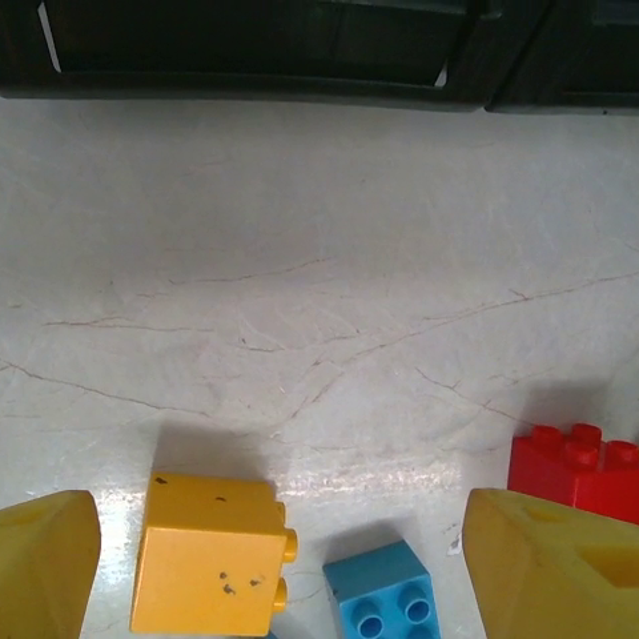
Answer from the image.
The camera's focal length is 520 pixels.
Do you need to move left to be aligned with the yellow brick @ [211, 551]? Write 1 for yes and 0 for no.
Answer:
1
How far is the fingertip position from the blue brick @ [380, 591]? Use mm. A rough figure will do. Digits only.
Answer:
94
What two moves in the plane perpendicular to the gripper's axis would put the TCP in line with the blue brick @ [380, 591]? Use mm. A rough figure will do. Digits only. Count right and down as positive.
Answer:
+32, +77
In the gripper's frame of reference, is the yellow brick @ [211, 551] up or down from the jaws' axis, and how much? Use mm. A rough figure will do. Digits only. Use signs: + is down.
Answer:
+43
